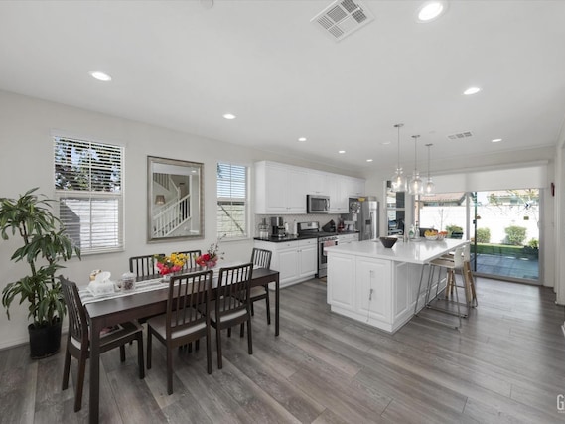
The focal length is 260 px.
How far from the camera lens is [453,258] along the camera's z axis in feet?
12.4

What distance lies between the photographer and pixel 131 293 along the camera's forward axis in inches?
89.1

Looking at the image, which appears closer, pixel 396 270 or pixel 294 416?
pixel 294 416

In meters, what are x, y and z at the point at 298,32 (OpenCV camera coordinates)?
(0.11, -1.27, 1.81)

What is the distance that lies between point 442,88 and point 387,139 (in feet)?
6.00

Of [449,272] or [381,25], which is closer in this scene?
[381,25]

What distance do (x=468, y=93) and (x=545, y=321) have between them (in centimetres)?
309

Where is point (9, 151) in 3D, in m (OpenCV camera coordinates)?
(-2.89, -0.64, 2.65)

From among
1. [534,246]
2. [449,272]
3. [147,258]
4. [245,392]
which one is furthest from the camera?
[534,246]

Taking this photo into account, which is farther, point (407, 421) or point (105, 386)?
point (105, 386)

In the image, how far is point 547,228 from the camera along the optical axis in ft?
16.2

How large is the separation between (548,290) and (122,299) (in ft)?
21.9

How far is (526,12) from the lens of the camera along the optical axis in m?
1.63

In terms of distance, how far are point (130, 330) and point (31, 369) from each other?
112 centimetres

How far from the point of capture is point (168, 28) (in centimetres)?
176

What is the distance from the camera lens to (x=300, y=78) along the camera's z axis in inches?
96.3

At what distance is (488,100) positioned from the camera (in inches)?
115

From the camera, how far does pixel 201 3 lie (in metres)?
1.55

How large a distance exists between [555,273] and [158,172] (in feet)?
22.5

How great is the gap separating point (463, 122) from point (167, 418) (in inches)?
184

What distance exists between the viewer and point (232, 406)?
6.24 ft

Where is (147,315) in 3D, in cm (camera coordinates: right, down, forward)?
(-110, 84, 205)

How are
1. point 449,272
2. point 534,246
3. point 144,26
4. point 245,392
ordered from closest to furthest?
point 144,26
point 245,392
point 449,272
point 534,246
